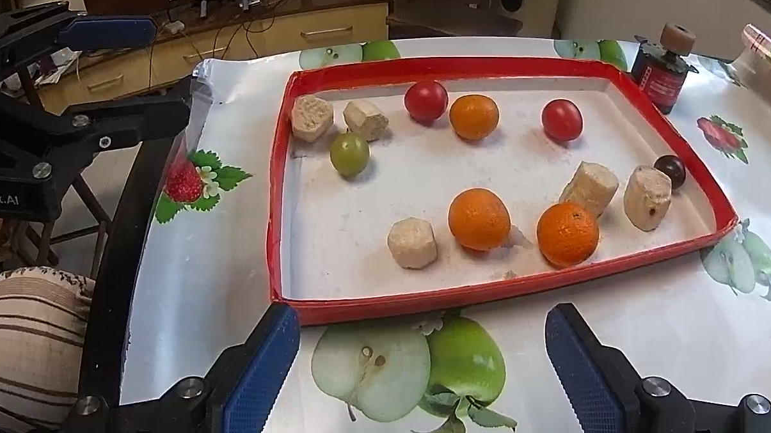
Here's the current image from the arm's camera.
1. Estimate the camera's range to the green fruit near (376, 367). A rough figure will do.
7 in
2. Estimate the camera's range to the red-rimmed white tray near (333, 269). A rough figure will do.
8 in
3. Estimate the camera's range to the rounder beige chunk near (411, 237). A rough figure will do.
8 in
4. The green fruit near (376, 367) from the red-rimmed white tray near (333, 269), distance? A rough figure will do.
2 in
